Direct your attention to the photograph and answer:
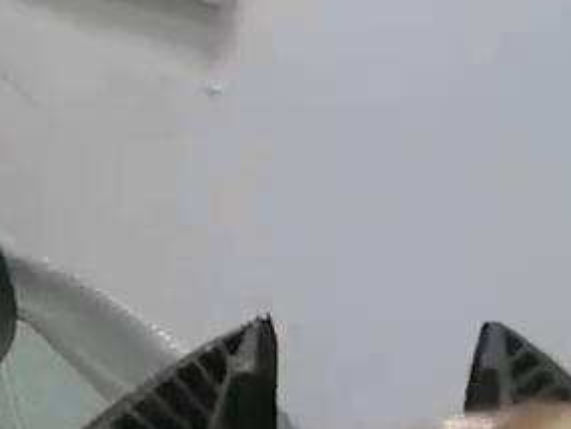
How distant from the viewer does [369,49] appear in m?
0.54

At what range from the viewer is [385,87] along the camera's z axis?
0.53 m

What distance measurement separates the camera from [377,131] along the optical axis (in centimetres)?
53.8

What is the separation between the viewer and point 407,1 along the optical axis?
1.709 feet

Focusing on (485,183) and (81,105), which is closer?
(485,183)

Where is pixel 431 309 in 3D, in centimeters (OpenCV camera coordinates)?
(8.3, 5.4, 50.8)

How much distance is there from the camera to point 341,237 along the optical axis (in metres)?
0.56

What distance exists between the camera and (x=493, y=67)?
487 millimetres

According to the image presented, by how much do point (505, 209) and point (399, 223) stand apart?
0.231 feet

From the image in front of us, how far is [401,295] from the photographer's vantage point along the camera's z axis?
52.4 centimetres

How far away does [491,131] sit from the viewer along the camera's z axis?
0.49 meters

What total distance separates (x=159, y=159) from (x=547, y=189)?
0.30 m

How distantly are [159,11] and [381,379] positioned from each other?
313 millimetres

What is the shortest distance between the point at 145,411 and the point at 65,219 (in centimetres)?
64.5

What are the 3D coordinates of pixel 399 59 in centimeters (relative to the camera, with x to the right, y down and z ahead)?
(6.7, -9.2, 52.6)

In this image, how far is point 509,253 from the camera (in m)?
0.48

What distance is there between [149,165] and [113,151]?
4.1 centimetres

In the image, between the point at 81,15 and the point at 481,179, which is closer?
the point at 481,179

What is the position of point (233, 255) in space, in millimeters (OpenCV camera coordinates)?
(-35, 27, 615)

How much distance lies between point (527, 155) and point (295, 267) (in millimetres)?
175
